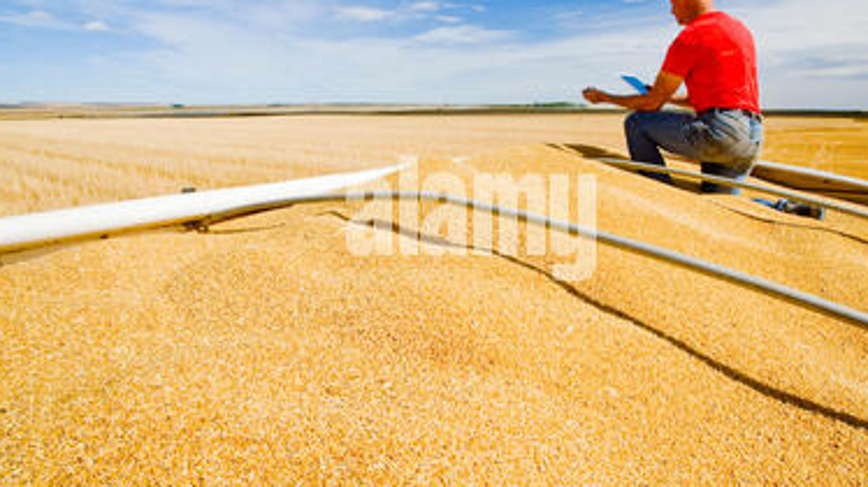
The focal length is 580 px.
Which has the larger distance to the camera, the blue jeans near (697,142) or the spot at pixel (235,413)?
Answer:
The more distant is the blue jeans near (697,142).
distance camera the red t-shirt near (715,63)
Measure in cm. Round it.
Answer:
Approximately 298 cm.
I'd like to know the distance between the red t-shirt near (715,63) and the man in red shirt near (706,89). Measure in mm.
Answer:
Close to 134 mm.
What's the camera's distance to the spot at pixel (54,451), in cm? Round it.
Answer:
125 cm.
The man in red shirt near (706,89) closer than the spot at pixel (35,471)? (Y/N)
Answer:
N
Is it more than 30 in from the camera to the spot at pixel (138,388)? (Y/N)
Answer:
Y
